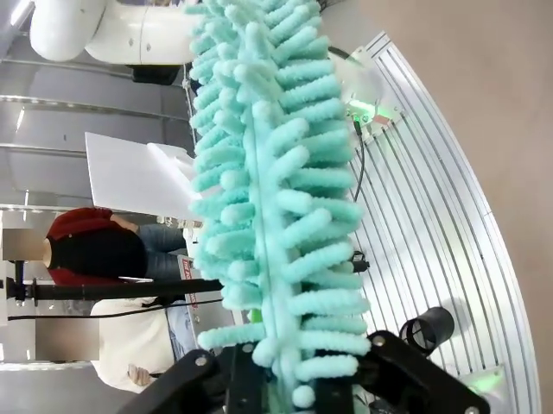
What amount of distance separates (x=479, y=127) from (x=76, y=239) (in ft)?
6.58

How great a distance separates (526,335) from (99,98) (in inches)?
150.90

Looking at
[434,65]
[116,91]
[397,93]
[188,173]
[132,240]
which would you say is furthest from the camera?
[116,91]

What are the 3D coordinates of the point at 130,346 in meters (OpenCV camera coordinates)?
(-0.741, 0.680, 1.353)

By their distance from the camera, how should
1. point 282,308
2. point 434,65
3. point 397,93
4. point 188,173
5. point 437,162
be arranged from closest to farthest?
1. point 282,308
2. point 434,65
3. point 437,162
4. point 397,93
5. point 188,173

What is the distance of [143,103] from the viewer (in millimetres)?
3265

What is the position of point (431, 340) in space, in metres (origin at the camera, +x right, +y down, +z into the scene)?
(0.288, 0.238, 0.495)

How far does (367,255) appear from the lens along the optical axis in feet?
2.38

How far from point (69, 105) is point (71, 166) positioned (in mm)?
746

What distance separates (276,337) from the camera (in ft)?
0.34

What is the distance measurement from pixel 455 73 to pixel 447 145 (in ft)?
0.61

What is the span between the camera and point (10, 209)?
1910 mm

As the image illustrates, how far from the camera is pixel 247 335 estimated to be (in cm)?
10.9

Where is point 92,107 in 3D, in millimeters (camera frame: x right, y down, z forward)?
(-2013, -1151, 2843)

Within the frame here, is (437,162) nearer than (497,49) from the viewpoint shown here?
No

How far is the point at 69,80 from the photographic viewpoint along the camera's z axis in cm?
272.4

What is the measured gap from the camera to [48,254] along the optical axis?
4.951 ft

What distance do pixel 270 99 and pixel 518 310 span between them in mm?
597

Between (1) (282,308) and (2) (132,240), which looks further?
(2) (132,240)

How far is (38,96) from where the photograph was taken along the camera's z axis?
2.46m

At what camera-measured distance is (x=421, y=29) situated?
458mm

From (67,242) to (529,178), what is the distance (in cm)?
208.3

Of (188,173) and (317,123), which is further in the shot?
(188,173)
